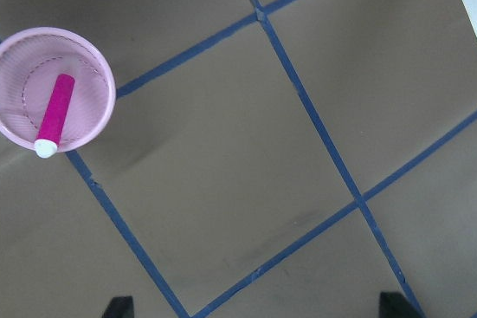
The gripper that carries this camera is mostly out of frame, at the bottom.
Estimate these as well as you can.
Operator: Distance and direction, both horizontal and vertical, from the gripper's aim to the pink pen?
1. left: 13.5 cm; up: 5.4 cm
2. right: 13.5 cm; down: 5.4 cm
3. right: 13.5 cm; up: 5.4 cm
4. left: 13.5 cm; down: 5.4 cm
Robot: 1. left: 13.5 cm; up: 5.4 cm
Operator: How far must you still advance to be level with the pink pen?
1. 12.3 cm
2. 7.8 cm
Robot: 1. 12.3 cm
